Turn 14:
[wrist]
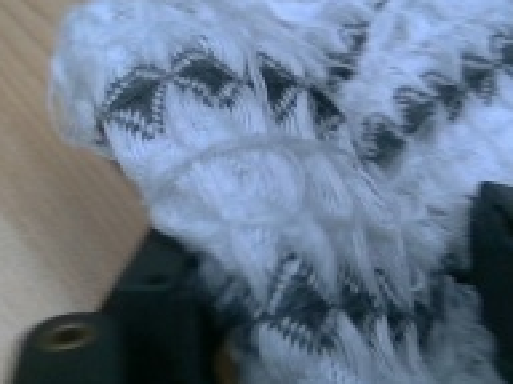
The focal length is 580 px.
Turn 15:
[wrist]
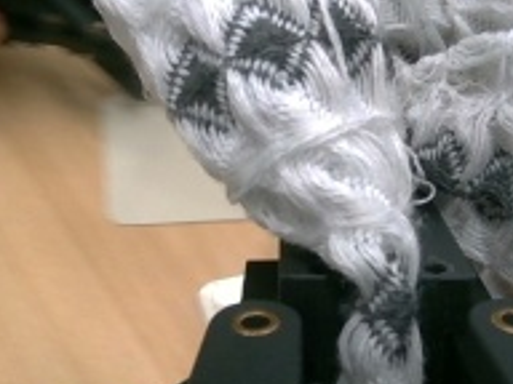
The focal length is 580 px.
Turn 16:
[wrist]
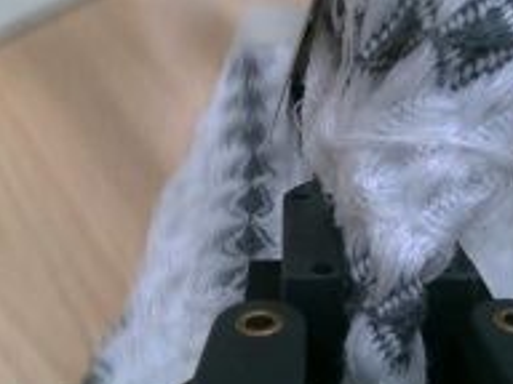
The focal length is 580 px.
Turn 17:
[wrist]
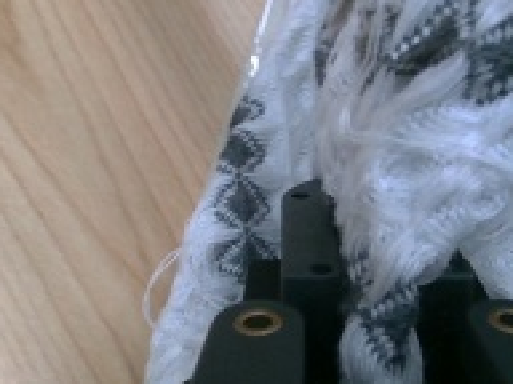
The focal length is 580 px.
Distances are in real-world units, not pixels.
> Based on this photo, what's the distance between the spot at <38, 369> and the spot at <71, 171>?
Approximately 36mm.
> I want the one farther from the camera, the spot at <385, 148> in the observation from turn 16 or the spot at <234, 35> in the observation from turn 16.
The spot at <234, 35> in the observation from turn 16.
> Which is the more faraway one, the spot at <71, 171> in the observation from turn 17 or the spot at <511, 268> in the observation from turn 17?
The spot at <71, 171> in the observation from turn 17.
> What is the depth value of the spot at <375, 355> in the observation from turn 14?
Approximately 78mm.
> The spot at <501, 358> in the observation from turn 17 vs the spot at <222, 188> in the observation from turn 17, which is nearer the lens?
The spot at <501, 358> in the observation from turn 17.
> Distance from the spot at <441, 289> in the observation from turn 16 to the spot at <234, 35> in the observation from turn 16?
Approximately 110mm.
